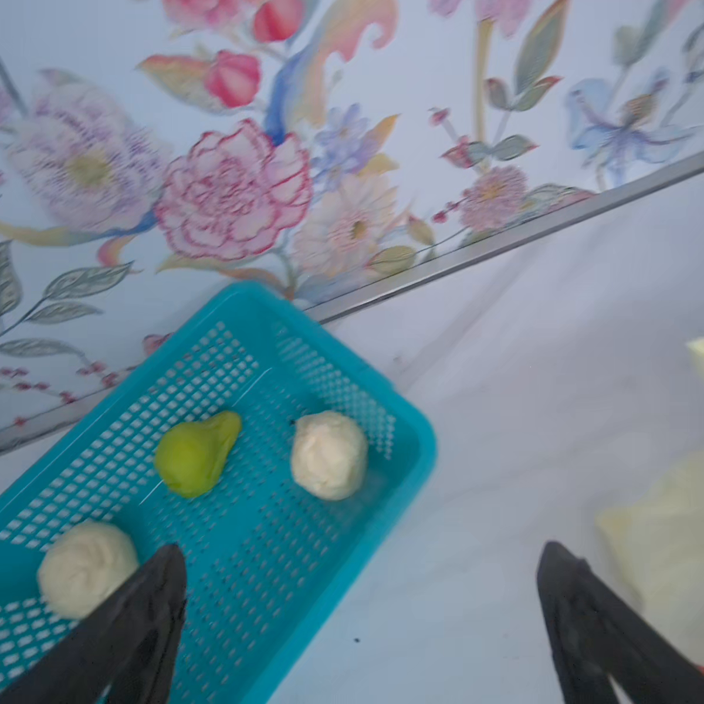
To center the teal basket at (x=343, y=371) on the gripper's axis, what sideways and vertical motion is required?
In gripper coordinates, pointing the fingers straight at the teal basket at (x=343, y=371) calls for a shift of 0.017 m to the left and 0.085 m down.
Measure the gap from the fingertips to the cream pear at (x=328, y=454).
Close to 0.243 m.
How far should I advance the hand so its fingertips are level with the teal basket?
0.229 m ahead.
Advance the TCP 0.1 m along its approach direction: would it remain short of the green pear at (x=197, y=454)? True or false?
true
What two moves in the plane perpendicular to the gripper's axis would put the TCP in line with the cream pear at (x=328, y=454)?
The in-plane displacement from the gripper axis to the cream pear at (x=328, y=454) amounts to 0.029 m to the left and 0.141 m down.
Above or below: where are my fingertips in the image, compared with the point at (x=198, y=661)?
The fingertips appear above the point at (x=198, y=661) in the image.
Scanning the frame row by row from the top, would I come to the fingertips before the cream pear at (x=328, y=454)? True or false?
False.
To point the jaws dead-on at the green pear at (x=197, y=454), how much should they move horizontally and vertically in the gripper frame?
The sideways and vertical offset from the gripper's axis to the green pear at (x=197, y=454) is 0.154 m to the left and 0.165 m down.
